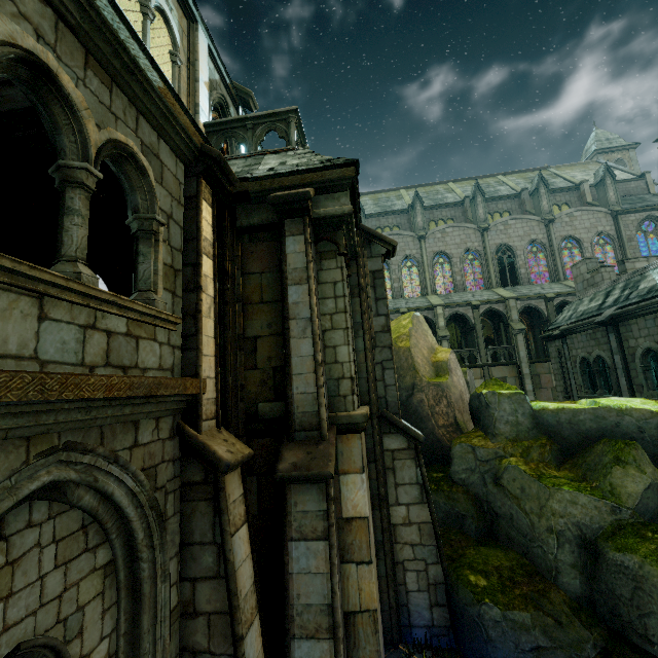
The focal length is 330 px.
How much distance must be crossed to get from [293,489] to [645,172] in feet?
158

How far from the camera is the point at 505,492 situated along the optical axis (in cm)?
687

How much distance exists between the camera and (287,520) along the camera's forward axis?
449 centimetres

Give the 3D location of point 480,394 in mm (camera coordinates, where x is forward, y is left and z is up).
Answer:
(8773, -4044, -1741)

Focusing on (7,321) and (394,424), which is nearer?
(7,321)

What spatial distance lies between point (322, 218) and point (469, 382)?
29.3 feet

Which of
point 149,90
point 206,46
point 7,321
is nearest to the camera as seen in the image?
point 7,321

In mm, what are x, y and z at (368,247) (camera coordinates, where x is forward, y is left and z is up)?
(7566, -910, 1880)

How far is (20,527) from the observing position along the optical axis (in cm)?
249

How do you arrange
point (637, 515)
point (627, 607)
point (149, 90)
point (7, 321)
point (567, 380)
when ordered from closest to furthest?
point (7, 321) < point (149, 90) < point (627, 607) < point (637, 515) < point (567, 380)

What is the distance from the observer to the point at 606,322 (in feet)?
44.6

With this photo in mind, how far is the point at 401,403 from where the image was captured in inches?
395

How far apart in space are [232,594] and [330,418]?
2434 millimetres

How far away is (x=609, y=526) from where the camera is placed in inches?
215

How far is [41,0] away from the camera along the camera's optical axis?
277 cm

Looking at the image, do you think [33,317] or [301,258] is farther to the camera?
[301,258]

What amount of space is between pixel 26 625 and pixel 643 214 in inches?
1760

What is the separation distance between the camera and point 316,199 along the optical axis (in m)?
5.83

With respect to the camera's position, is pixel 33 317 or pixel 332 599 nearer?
pixel 33 317

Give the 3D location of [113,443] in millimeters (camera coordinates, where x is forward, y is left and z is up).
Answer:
(3053, 1999, -1064)

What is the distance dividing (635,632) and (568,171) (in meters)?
48.4

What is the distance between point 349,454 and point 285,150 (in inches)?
244

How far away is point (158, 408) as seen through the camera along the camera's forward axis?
3.64m
